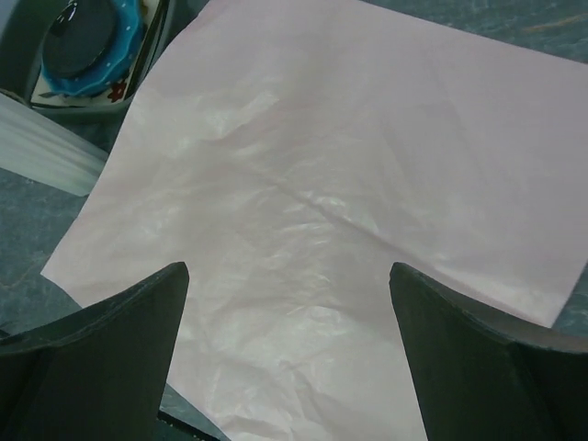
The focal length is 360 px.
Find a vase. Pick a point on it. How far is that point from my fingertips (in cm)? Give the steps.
Where the fingertips would meet: at (287, 271), depth ≈ 14.9 cm
Vase: at (46, 147), depth ≈ 44.9 cm
Ahead = object depth - fingertip depth = 44.9 - 14.9 = 30.0 cm
Right of the fingertips ≈ -31.0 cm
Down from the fingertips ≈ -11.4 cm
Distance = √(ahead² + right² + down²) = √(30.0² + (-31.0)² + (-11.4)²) = 44.6 cm
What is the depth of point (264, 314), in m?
0.41
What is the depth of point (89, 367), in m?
0.08
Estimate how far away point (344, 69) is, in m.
0.46
